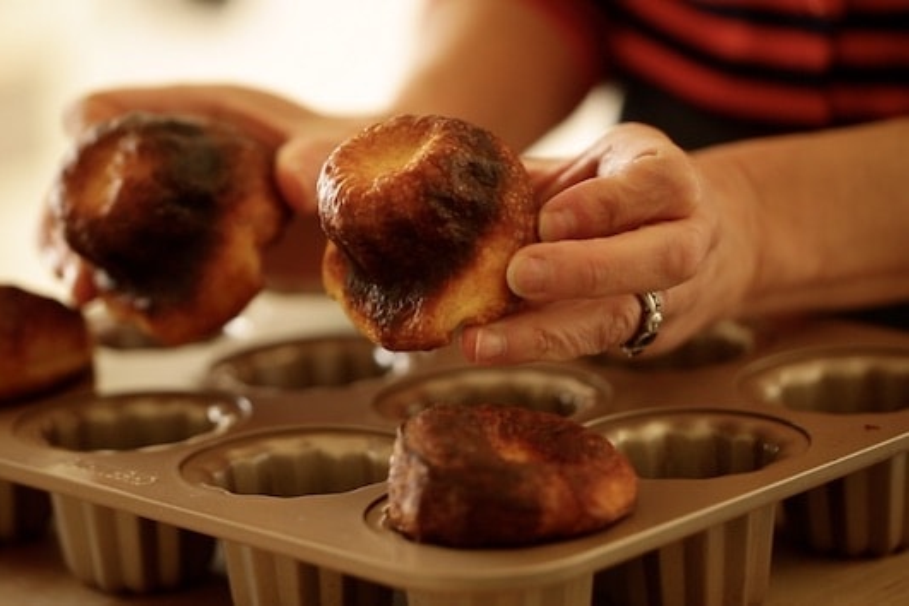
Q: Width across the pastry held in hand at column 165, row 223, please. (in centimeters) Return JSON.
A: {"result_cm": 7}
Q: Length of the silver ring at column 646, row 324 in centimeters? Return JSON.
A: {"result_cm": 2}
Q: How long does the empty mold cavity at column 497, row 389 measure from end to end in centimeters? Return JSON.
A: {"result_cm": 7}
